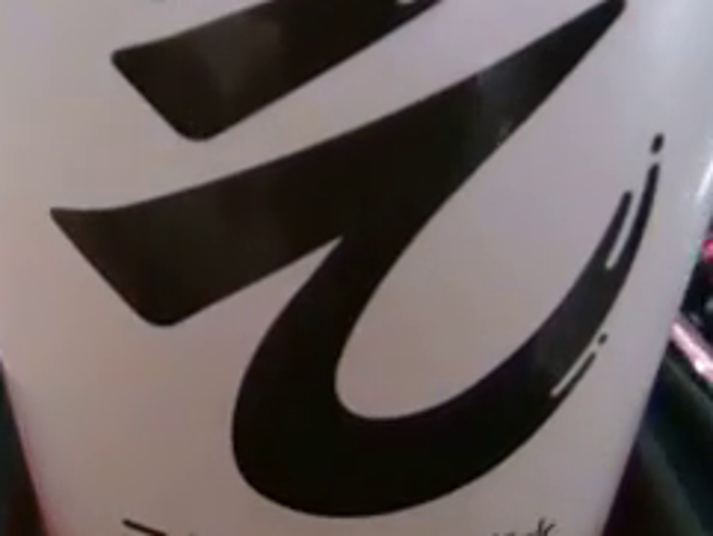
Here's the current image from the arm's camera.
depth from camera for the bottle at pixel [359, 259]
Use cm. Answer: 6.6
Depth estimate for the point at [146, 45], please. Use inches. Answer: 2.4
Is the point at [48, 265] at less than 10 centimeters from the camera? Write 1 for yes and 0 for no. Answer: 1
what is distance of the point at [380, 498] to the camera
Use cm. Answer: 7.4
